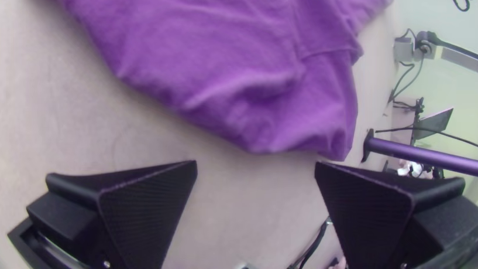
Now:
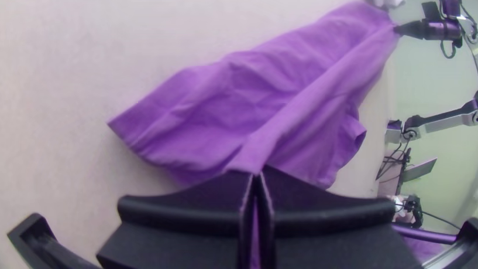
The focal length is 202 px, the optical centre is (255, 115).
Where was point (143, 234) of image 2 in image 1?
on the gripper
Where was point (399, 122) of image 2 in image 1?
[408, 38]
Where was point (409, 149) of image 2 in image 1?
[421, 98]
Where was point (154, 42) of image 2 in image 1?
out of view
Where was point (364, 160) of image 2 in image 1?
[369, 48]
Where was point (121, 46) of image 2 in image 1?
out of view
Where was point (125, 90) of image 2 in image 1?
out of view
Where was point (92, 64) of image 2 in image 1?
out of view
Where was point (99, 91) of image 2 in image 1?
out of view
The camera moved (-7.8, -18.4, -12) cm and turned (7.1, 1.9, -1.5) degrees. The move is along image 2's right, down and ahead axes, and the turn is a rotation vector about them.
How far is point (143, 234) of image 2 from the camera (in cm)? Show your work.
Same point in image 1: it moves with the camera, so can't triangulate
Depth by eye ≈ 3.7 cm
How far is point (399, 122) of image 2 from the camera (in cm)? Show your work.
Same point in image 1: (408, 38)
Lens distortion: too large to triangulate
Depth by eye ≈ 59.8 cm
